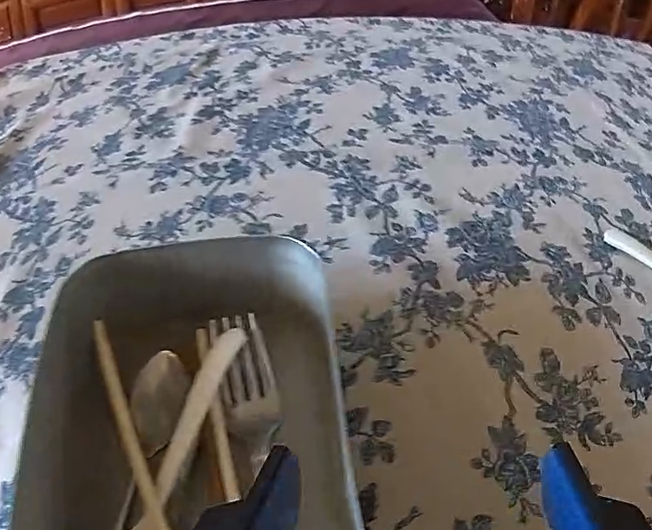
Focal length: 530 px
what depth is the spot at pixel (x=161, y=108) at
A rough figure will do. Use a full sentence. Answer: The distance between the lens and the spot at pixel (x=161, y=108) is 46 cm.
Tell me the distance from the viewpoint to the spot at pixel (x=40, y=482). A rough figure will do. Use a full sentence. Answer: The z-distance from the camera to the spot at pixel (x=40, y=482) is 17 cm.
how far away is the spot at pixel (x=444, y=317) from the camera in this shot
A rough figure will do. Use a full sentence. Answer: The range from the camera to the spot at pixel (x=444, y=317) is 27 cm.
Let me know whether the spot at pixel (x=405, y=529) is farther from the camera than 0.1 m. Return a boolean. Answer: true
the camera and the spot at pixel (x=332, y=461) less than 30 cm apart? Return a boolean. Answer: true
